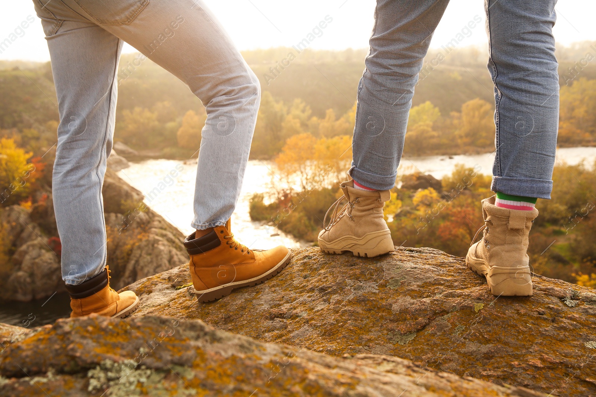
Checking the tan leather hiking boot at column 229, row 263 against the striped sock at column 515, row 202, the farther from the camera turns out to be the tan leather hiking boot.
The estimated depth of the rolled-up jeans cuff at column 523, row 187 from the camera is 109 cm.
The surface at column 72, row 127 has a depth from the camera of 124 cm.
